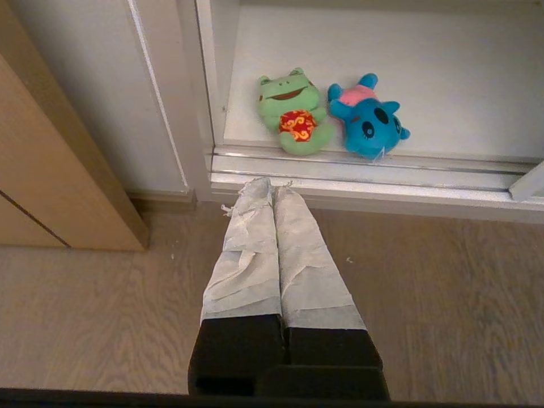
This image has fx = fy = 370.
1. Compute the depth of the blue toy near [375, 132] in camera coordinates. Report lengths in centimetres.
67.9 centimetres
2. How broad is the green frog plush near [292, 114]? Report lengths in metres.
0.116 metres
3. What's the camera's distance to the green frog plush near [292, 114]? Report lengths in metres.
0.717 metres
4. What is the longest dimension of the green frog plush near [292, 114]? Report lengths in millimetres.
168 millimetres
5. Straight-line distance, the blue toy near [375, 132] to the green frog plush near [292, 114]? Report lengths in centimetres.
15.9 centimetres
